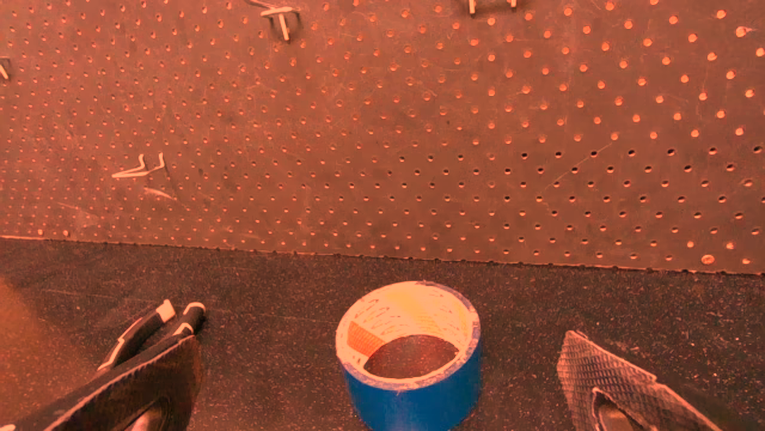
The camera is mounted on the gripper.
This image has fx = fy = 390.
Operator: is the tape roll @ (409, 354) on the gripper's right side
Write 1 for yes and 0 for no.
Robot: 1
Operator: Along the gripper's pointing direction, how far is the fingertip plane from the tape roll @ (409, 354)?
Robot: Around 11.4 centimetres forward.
